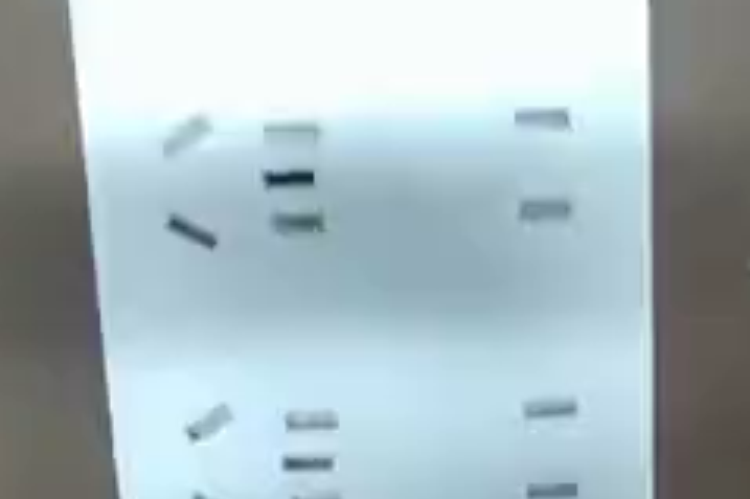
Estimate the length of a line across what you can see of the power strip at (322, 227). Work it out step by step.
Real size ≈ 7.8 cm
Edges: (92, 231), (647, 223)
Size in the image = √((647 − 92)² + (231 − 223)²) = 555 px
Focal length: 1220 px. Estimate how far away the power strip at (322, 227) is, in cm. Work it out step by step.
Depth = focal length × real size ÷ size in the image = 1220 × 7.8 ÷ 555 = 17.1 cm
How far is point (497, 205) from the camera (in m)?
0.169
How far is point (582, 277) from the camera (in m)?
0.172
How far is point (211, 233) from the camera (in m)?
0.170
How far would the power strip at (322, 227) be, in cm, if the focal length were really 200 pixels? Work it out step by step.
Depth = focal length × real size ÷ size in the image = 200 × 7.8 ÷ 555 = 2.8 cm
